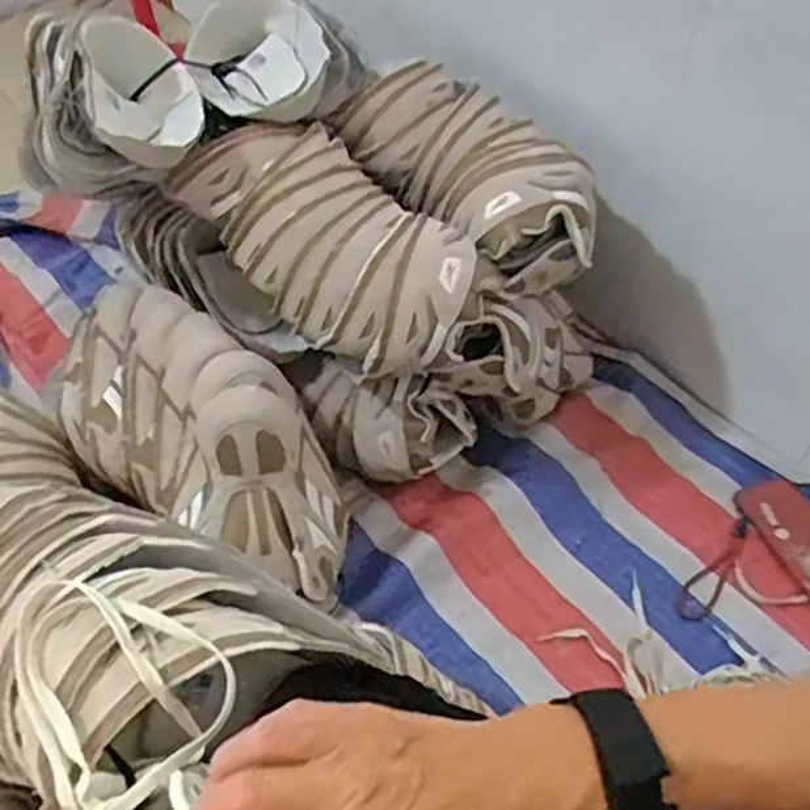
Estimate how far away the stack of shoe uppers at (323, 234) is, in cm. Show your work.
Edges: (196, 149), (444, 341)
True size ≈ 32.6 cm
Size in pixels = √((444 - 196)² + (341 - 149)²) = 314 px
Focal length ≈ 790 px
Depth = focal length × true size / size in pixels = 790 × 32.6 / 314 = 82.0 cm
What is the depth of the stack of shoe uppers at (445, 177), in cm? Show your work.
Edges: (365, 87), (590, 267)
True size ≈ 31.8 cm
Size in pixels = √((590 - 365)² + (267 - 87)²) = 288 px
Depth = focal length × true size / size in pixels = 790 × 31.8 / 288 = 87.2 cm
